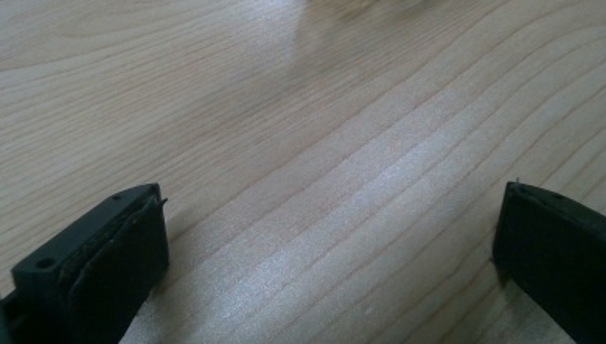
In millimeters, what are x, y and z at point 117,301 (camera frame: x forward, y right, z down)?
(64, -36, 25)

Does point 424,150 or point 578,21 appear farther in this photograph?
point 578,21

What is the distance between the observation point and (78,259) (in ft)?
0.182

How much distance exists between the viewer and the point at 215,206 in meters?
0.103

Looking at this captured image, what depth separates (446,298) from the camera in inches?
3.61

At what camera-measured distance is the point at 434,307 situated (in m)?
0.091

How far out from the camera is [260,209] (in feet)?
0.337

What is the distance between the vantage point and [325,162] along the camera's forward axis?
4.33 inches

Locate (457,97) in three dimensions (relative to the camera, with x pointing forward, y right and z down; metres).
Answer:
(0.123, 0.055, -0.027)

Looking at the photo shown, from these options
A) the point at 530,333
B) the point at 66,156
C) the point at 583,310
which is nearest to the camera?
the point at 583,310

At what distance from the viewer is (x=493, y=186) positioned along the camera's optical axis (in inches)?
4.21

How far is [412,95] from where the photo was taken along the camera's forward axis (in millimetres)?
123

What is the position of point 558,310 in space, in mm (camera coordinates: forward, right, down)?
(71, 53, 29)

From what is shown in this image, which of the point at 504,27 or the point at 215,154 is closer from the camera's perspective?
the point at 215,154

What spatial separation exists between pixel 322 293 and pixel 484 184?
6.1cm

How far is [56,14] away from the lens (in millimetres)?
139

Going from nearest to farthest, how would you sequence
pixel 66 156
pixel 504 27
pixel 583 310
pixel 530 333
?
pixel 583 310 < pixel 530 333 < pixel 66 156 < pixel 504 27

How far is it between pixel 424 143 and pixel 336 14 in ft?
0.223

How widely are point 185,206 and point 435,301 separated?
0.077 m

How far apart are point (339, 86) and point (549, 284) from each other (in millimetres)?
85

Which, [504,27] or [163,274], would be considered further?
[504,27]

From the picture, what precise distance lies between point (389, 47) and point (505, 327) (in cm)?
10.2

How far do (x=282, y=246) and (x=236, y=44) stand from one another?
83 mm
